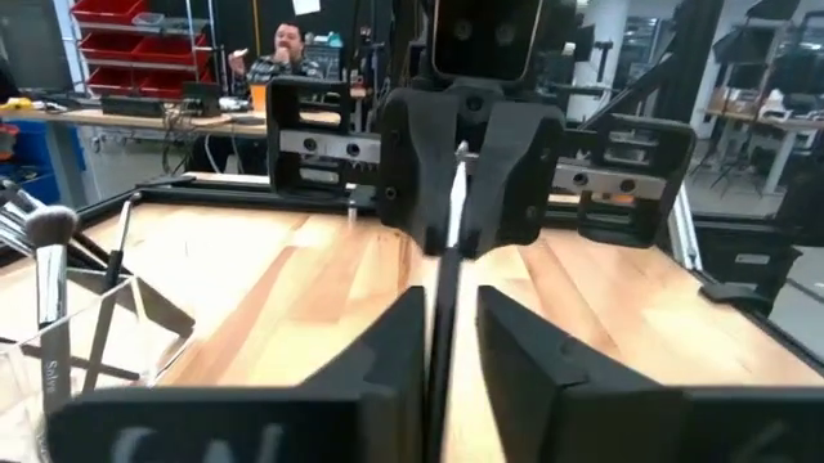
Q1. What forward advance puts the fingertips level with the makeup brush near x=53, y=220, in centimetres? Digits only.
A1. 13.7

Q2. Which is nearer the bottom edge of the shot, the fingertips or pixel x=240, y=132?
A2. The fingertips

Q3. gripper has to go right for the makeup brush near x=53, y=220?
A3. Nope

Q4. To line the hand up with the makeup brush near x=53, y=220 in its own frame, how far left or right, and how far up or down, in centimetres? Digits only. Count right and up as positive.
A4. [-22.7, -2.0]

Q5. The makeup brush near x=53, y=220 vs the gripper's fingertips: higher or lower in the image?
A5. Higher

